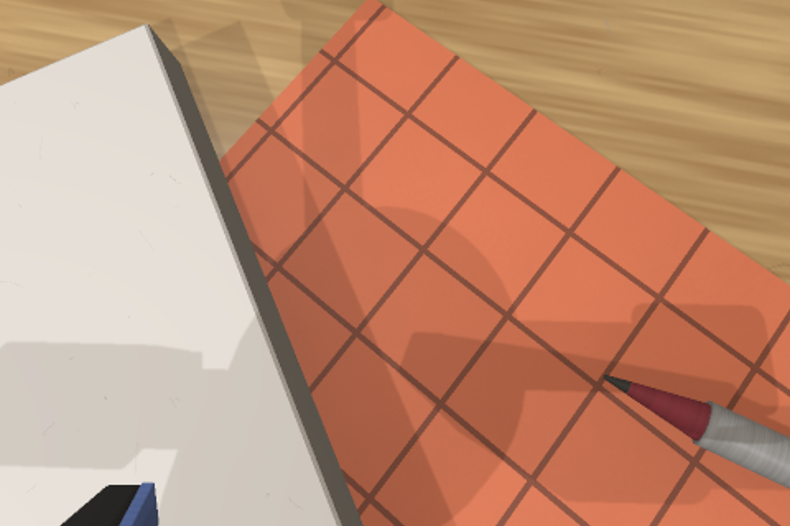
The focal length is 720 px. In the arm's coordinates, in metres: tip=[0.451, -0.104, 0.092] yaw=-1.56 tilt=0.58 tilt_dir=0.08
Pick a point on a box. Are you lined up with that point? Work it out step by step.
Box: at (15, 336)
Spot straight below the gripper: (470, 467)
Error right in the image ≈ -0.104 m
Error up in the image ≈ 0.030 m
Image right, in the arm's axes = (cos(yaw), sin(yaw)) = (cos(-1.56), sin(-1.56)) = (0.011, -1.000)
Image up, in the arm's axes = (-sin(yaw), cos(yaw)) = (1.000, 0.011)
Move = error right × image right + error up × image up = -0.104 × (0.011, -1.000) + 0.030 × (1.000, 0.011) = (0.029, 0.104) m
New position = tip + move = (0.451, -0.104) + (0.029, 0.104) = (0.480, 0.000) m
Distance to move = √(0.029² + 0.104²) = 0.108 m
Lined up (within 0.02 m)? 0.108 ≥ 0.02, so no
